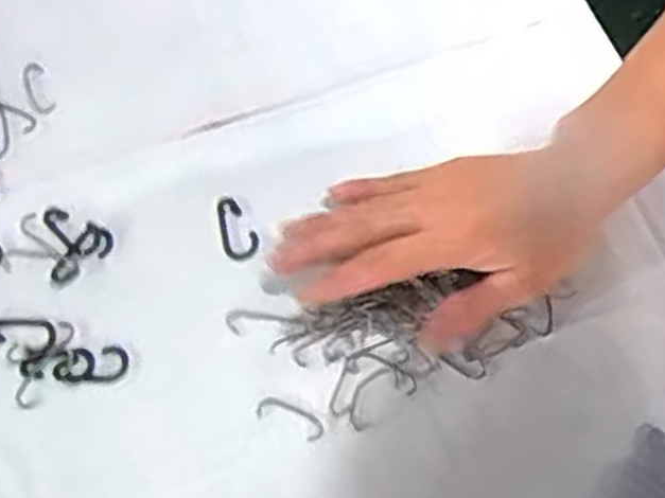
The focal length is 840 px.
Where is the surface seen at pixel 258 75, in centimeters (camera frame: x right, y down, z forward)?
(-4.2, -9.9, 48.5)

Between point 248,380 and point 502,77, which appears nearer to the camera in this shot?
point 248,380

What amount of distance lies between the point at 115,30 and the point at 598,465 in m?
0.358

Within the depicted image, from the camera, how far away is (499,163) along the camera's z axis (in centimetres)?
40.7

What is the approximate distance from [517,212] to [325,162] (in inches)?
4.97

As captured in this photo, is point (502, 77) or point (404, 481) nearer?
point (404, 481)

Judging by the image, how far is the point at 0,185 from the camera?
472 millimetres

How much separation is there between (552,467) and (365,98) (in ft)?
0.733

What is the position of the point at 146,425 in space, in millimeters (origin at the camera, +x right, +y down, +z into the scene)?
(-89, 85, 416)

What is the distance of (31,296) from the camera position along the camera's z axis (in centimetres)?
44.5

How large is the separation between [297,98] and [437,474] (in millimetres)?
221

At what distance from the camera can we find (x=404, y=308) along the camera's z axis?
42.1cm

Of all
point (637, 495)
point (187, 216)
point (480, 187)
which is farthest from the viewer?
point (187, 216)

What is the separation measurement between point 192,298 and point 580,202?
0.655 ft

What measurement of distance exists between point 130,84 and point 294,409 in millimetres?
210

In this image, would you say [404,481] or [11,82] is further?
[11,82]

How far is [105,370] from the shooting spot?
1.403 ft

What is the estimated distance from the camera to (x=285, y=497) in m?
0.400

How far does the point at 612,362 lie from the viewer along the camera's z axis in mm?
407

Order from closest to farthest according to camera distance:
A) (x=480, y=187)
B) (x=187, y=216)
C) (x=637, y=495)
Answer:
1. (x=637, y=495)
2. (x=480, y=187)
3. (x=187, y=216)

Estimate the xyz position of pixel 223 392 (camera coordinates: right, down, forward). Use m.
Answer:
(-0.053, 0.070, 0.419)

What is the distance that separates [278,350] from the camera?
424mm

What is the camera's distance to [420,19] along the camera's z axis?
49.4 centimetres
